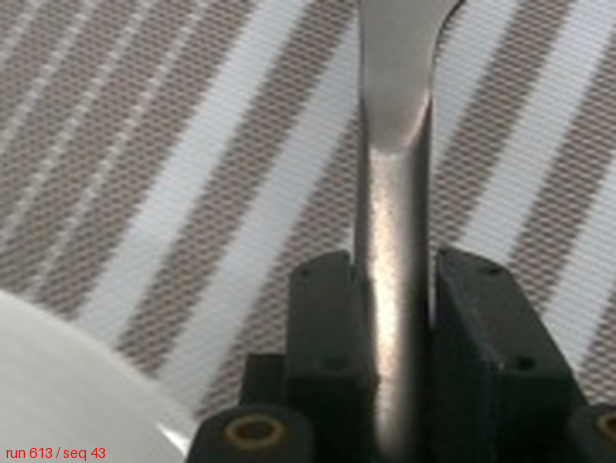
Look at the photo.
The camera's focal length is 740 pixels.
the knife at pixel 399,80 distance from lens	0.11 meters
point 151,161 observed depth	0.17 meters
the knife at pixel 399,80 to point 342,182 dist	0.06 meters
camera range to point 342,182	0.17 meters
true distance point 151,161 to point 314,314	0.10 meters
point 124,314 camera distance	0.16 meters
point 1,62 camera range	0.18 meters
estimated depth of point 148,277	0.16 meters
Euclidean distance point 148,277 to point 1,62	0.07 meters
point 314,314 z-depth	0.09 meters
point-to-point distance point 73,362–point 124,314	0.04 meters
